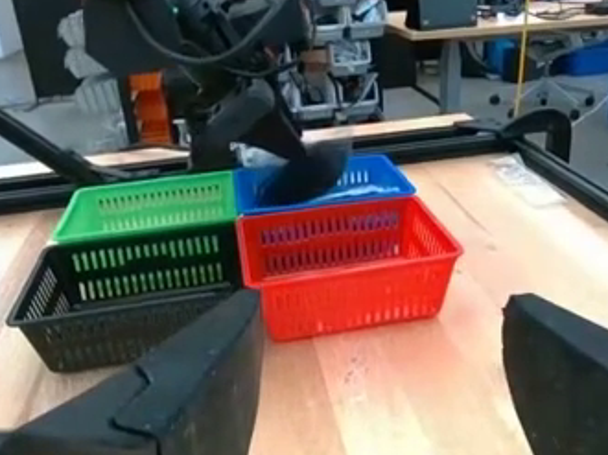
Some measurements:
1. Measured directly from the gripper's fingertips, is the red tray at <341, 279> more than 20 inches away? Return a boolean.
False
2. For lining up with the blue tray at <382, 174>, which lateral direction is correct for the gripper?
Right.
3. in the picture, is the blue tray at <382, 174> down or up relative to the red tray at <341, 279>?
Up.
